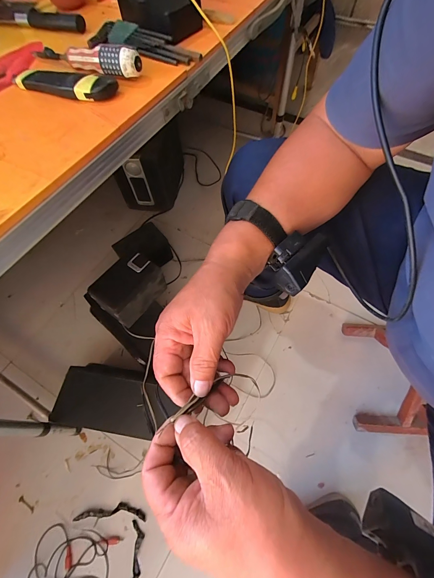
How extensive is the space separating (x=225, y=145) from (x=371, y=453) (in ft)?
3.907

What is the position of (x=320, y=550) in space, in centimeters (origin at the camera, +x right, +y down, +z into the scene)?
(6.2, 15.6, 16.0)

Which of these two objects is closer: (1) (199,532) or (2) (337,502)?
(1) (199,532)

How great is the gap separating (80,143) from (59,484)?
69.4 centimetres

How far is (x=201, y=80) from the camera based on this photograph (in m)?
0.420

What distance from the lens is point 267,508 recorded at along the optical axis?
0.163 meters

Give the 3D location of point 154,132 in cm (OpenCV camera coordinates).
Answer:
(-8.9, -22.3, 38.4)

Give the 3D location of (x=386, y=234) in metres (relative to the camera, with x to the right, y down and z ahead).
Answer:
(0.219, -0.070, 0.347)

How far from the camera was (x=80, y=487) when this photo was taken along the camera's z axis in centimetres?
59.4

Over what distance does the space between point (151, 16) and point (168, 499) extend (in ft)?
1.965

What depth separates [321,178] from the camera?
277mm

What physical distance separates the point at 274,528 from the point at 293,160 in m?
0.300

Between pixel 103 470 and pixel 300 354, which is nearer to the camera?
pixel 103 470

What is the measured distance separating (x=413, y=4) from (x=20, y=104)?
42.7cm

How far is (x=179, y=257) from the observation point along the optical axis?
0.870 metres

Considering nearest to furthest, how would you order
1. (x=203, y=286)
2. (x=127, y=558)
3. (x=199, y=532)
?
1. (x=199, y=532)
2. (x=203, y=286)
3. (x=127, y=558)

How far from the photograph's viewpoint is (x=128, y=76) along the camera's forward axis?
35.5 cm

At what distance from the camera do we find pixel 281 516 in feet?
0.536

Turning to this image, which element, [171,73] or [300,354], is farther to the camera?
[300,354]

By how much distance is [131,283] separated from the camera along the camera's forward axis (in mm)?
592

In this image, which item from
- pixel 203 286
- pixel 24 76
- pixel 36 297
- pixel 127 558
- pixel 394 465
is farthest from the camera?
pixel 36 297

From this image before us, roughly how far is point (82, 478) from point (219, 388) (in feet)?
1.853

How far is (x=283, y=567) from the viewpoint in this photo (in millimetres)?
150
